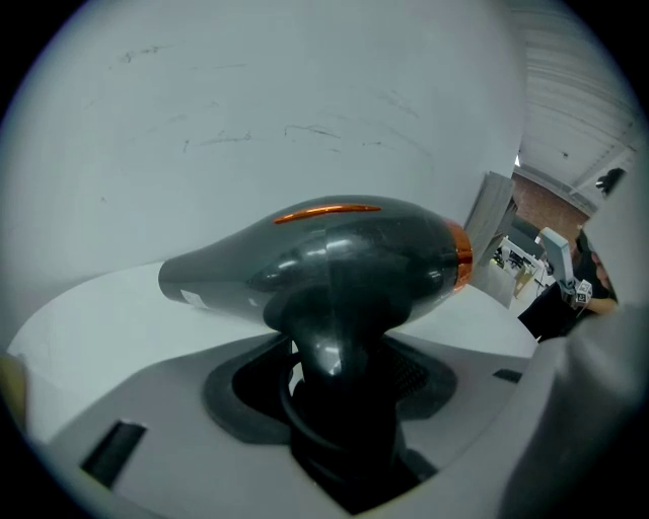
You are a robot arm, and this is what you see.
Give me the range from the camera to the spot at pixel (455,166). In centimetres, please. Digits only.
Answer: 33.9
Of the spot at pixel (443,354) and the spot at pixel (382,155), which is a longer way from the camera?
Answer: spot at pixel (382,155)
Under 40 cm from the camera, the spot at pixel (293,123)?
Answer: yes
